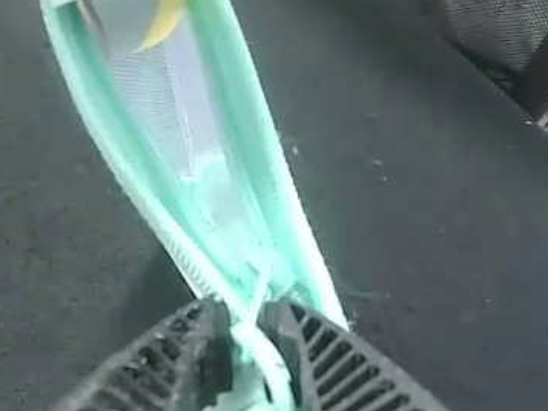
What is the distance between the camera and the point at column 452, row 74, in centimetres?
It's about 48.2 centimetres away.

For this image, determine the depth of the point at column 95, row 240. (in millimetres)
337 millimetres, roughly.

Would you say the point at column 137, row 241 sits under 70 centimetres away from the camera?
Yes

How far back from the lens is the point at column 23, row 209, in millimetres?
Depth: 336 millimetres.

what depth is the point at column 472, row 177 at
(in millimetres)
Close to 428 millimetres.

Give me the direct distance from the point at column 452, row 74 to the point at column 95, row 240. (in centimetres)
roughly 27.7 centimetres

